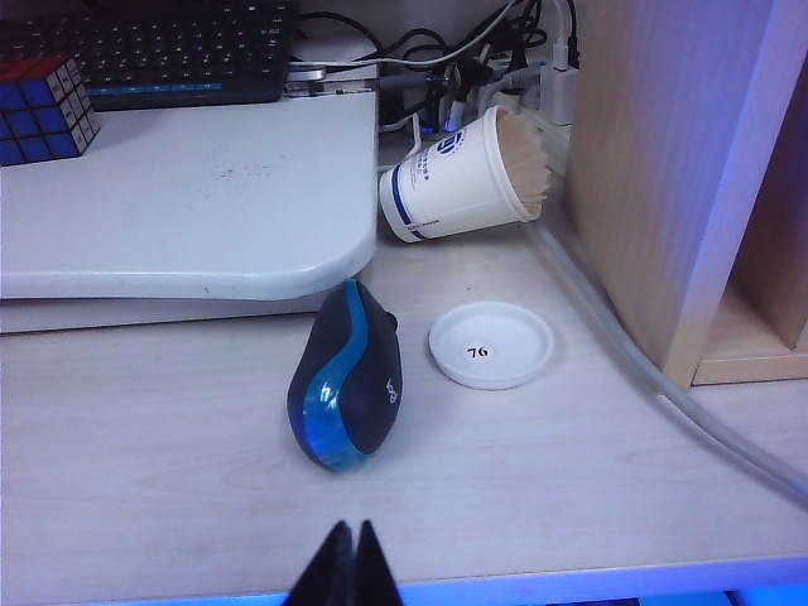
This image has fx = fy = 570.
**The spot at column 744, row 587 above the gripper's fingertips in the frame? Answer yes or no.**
No

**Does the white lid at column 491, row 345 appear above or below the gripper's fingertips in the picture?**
Above

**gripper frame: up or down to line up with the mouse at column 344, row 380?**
Down

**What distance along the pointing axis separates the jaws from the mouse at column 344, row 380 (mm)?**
About 128 mm

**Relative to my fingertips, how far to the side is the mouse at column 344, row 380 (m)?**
0.022 m left

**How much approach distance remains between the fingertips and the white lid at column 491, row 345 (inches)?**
About 7.9 in

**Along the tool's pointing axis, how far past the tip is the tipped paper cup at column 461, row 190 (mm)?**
About 281 mm

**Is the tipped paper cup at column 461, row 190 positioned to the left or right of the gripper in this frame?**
Right

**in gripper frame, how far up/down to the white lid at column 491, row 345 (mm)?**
109 mm down

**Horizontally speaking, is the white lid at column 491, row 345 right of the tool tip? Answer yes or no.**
Yes

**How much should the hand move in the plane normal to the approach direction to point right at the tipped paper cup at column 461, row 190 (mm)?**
34 mm right, then 47 mm down

